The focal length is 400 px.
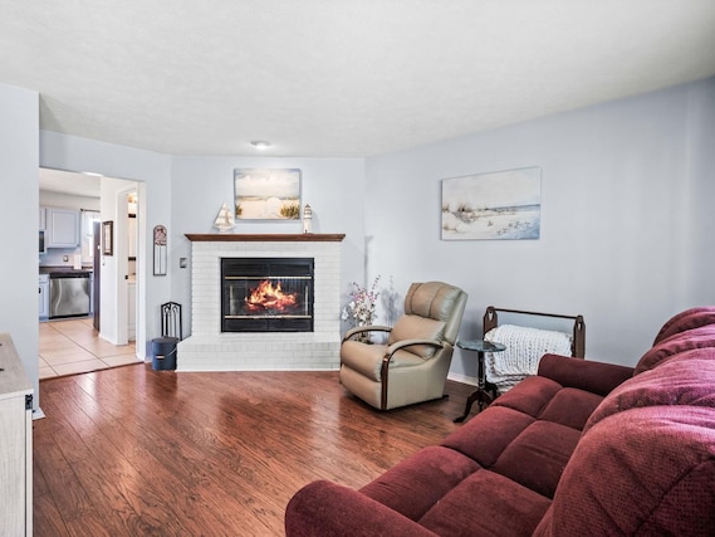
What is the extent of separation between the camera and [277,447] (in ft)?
8.54

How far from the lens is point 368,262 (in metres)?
4.91

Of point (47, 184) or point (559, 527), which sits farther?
point (47, 184)

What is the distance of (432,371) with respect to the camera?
334cm

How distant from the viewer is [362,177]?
4.86 m

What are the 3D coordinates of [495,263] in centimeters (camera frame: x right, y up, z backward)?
(131, 5, -381)

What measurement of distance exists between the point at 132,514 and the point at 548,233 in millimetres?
3509

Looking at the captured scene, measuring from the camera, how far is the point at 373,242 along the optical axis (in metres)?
4.83

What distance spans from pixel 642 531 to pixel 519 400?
5.31 feet

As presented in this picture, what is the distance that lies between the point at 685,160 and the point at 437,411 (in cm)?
255

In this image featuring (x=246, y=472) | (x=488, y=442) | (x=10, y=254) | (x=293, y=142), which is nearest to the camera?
(x=488, y=442)

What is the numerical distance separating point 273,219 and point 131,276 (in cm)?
261

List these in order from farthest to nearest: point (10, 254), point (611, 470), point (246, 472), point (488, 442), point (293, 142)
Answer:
point (293, 142) > point (10, 254) > point (246, 472) > point (488, 442) > point (611, 470)

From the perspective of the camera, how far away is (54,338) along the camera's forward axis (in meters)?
5.63

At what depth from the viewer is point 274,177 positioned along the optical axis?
15.7ft

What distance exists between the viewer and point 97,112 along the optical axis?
3262 millimetres

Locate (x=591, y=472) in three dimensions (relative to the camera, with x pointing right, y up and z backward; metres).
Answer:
(0.40, -0.35, -0.70)

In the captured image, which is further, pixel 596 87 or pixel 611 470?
pixel 596 87

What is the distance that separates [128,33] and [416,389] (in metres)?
3.05

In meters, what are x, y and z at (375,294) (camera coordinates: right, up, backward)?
(0.20, -0.31, -4.63)

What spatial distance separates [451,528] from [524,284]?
9.19 feet

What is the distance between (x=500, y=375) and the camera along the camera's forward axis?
3.34 meters

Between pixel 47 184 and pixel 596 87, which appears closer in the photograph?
pixel 596 87
